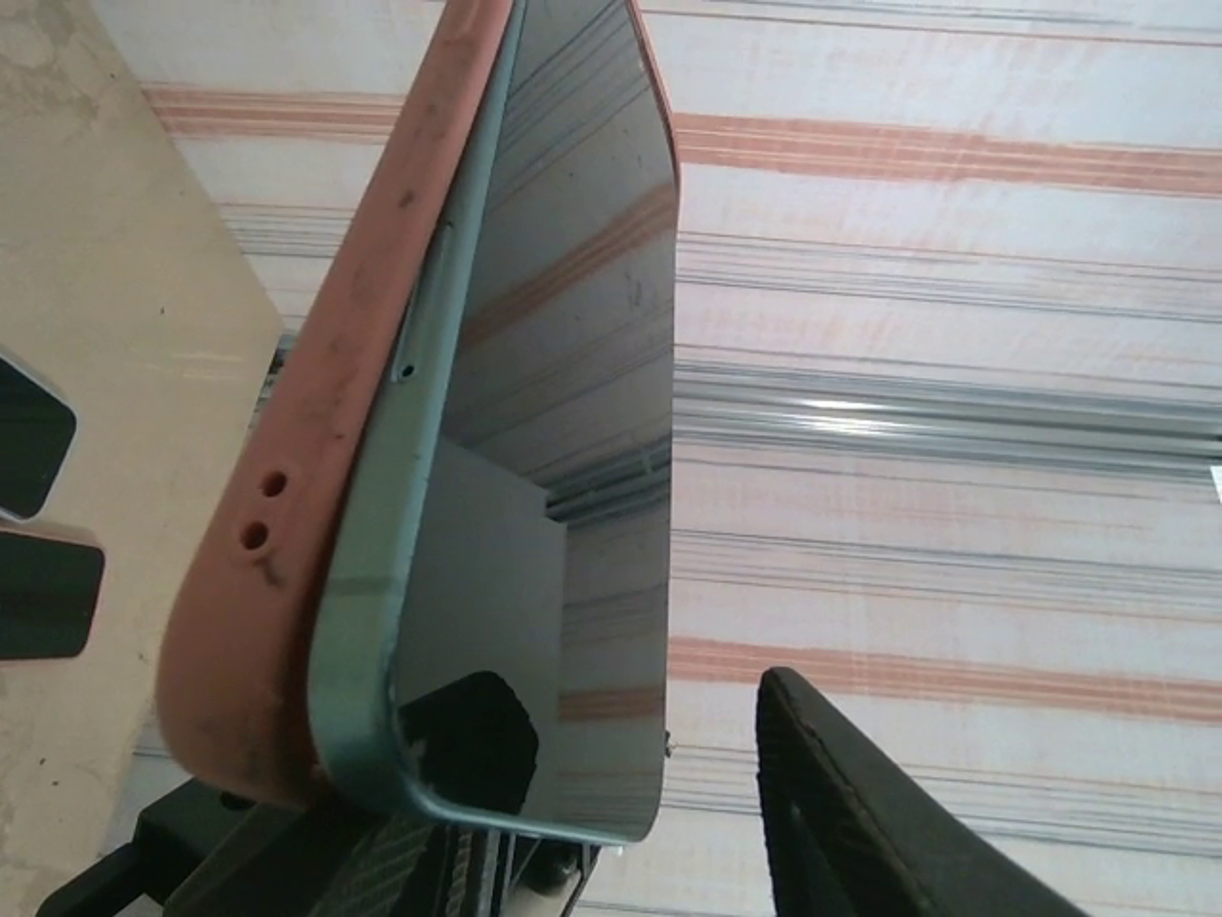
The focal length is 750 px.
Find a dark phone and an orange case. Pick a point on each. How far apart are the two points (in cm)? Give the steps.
Dark phone: at (48, 577), depth ≈ 43.7 cm
Orange case: at (235, 650), depth ≈ 6.5 cm
Offset in the image plane ≈ 30.2 cm
Depth offset = 43.7 - 6.5 = 37.2 cm
Distance = sqrt(offset in the image plane^2 + depth offset^2) = sqrt(30.2^2 + 37.2^2) = 47.9 cm
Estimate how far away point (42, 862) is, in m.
0.466
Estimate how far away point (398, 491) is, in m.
0.070
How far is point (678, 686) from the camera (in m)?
0.642
